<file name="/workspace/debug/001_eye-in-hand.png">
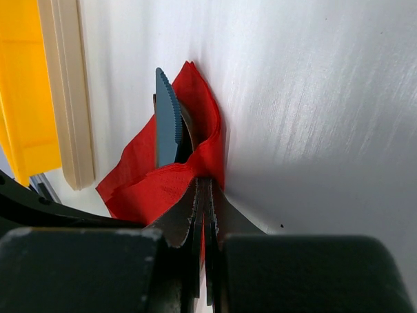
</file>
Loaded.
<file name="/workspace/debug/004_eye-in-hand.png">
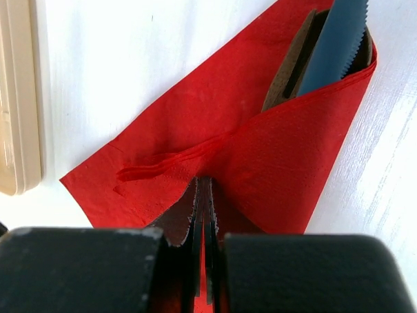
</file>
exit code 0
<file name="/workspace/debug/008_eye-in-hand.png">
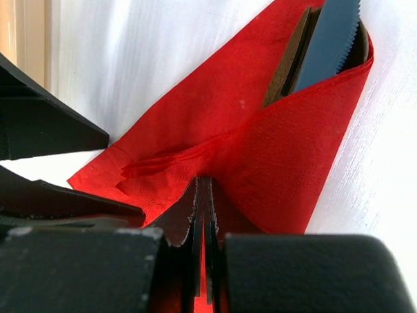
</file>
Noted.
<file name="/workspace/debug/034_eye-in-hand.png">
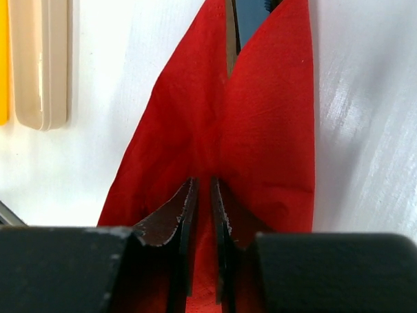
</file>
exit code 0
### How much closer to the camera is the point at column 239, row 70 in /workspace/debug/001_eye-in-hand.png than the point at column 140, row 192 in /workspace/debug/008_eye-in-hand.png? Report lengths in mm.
44 mm.

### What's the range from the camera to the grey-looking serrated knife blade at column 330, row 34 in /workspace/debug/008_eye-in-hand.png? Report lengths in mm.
Approximately 102 mm.

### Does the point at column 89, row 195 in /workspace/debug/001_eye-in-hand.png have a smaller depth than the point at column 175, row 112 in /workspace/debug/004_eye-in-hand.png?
No.

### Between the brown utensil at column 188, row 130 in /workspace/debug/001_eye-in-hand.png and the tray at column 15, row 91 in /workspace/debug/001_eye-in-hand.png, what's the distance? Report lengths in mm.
Approximately 259 mm.

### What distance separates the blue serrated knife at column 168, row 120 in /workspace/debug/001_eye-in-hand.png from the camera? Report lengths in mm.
Approximately 134 mm.

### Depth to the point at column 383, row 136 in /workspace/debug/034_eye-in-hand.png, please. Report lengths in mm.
Approximately 110 mm.

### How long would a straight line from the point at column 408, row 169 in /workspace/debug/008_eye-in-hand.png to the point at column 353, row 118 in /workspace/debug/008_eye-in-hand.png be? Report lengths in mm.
Approximately 30 mm.

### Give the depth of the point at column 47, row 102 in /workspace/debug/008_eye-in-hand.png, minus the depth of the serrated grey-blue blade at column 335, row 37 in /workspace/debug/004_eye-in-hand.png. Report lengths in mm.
36 mm.

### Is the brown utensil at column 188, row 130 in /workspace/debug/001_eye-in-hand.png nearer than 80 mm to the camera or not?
No.

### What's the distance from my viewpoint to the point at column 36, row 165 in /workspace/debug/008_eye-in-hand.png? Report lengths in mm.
Approximately 224 mm.

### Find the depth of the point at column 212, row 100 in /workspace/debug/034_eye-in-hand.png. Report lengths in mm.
Approximately 137 mm.

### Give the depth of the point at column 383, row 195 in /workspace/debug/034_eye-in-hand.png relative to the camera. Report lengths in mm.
Approximately 113 mm.

